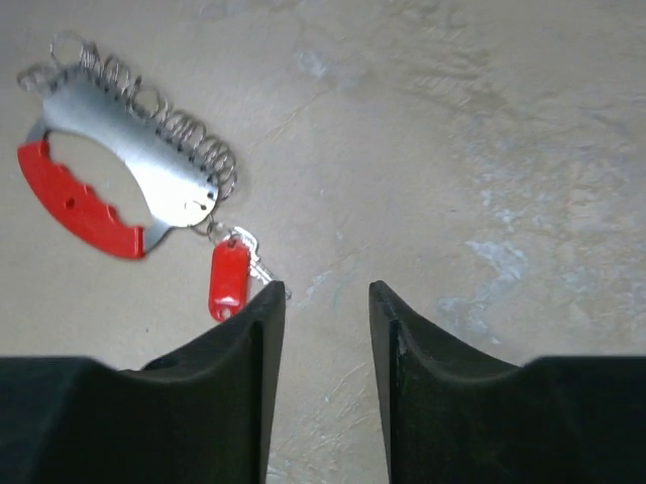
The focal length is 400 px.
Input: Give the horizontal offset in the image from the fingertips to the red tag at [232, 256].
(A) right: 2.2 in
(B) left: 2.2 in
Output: B
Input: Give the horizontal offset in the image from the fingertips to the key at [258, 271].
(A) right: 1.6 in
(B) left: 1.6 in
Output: B
